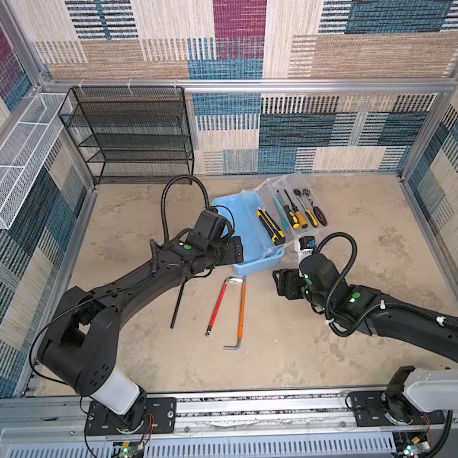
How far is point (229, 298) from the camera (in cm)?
93.6
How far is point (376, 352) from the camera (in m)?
0.842
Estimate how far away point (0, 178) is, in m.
0.762
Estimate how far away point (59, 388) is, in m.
0.800
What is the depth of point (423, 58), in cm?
93.6
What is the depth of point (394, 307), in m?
0.568
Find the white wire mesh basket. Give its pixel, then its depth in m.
(1, 190), 0.734 m
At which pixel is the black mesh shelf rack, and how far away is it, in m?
(125, 136), 1.125 m
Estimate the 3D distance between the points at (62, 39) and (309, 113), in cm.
74.4
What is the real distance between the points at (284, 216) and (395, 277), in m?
0.375
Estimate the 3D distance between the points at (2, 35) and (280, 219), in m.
0.877
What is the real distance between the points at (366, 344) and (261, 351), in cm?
27.5
